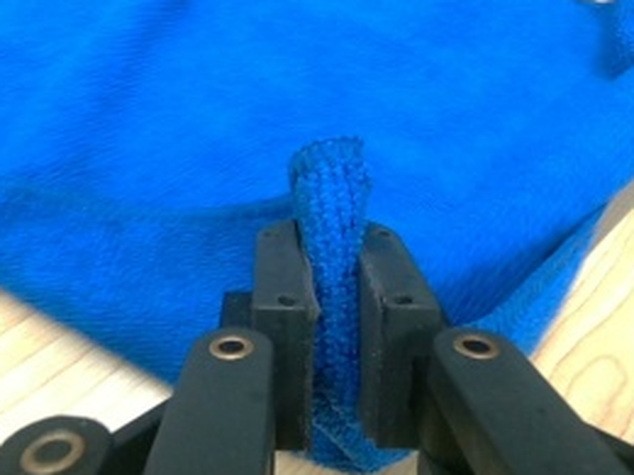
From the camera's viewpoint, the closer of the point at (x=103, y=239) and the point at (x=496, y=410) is the point at (x=496, y=410).
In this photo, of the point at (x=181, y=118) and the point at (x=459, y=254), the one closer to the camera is the point at (x=459, y=254).
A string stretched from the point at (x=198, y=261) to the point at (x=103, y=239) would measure 3.0 cm.
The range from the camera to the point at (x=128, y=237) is 15.1 cm.
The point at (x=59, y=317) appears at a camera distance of 14.0 cm.
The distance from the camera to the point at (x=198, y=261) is 14.6 cm.
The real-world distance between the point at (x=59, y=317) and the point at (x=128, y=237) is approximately 2.9 cm.
